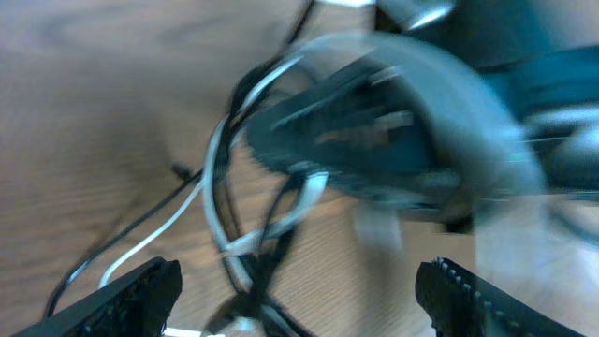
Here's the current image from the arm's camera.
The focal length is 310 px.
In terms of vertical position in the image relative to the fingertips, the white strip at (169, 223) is further up.
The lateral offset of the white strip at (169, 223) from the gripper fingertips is 11.7 cm left.
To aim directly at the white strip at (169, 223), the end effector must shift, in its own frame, down.
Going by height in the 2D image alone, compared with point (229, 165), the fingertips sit lower.
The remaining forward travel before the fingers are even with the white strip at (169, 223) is 14.9 cm.
